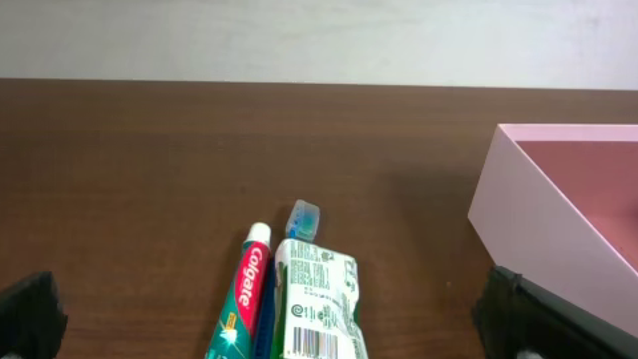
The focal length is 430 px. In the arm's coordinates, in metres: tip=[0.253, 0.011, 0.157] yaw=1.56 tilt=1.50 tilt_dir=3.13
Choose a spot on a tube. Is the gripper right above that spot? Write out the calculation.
Tube: at (243, 306)
Spot straight below the gripper: below the picture
Gap right in the picture ≈ -0.015 m
Gap up in the picture ≈ 0.116 m
Picture right, in the arm's axes = (cos(yaw), sin(yaw)) = (cos(1.56), sin(1.56)) = (0.011, 1.000)
Picture up, in the arm's axes = (-sin(yaw), cos(yaw)) = (-1.000, 0.011)
Move = gap right * picture right + gap up * picture up = -0.015 * (0.011, 1.000) + 0.116 * (-1.000, 0.011) = (-0.116, -0.014) m
Target = tip + move = (0.253, 0.011) + (-0.116, -0.014) = (0.137, -0.003) m
Length of the move = sqrt((-0.116)^2 + (-0.014)^2) = 0.117 m
Lined up (within 0.02 m)? 0.117 >= 0.02, so no
